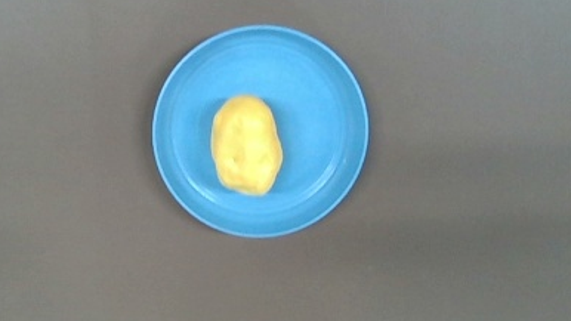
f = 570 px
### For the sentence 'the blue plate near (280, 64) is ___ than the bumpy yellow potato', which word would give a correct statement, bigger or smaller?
bigger

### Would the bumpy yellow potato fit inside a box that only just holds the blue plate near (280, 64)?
yes

